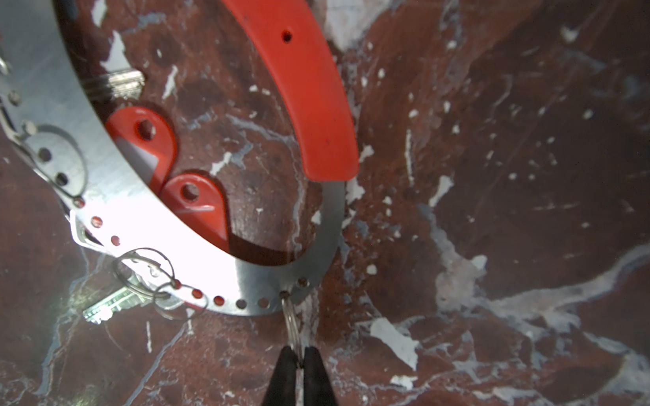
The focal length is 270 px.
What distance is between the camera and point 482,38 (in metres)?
0.080

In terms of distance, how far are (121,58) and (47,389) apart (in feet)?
0.489

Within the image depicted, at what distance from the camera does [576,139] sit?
8.9 centimetres

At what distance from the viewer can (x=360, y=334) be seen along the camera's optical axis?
10.7 cm

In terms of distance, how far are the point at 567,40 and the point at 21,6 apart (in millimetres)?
149

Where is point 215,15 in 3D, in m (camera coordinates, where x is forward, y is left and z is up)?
(0.074, 0.032, 0.051)

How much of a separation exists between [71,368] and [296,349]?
0.110m

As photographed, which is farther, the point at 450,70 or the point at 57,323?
the point at 57,323

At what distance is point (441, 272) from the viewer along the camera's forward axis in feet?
0.329

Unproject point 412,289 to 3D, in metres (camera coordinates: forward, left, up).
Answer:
(0.102, -0.031, -0.030)

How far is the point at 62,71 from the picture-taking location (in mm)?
70

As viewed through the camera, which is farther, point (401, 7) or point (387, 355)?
point (387, 355)

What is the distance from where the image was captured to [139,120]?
7.9cm

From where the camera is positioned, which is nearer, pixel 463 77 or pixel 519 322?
pixel 463 77

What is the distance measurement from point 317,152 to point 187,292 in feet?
0.220

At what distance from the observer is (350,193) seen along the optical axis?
9.1 centimetres

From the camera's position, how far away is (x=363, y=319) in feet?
0.345

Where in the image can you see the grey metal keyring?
(112,202)
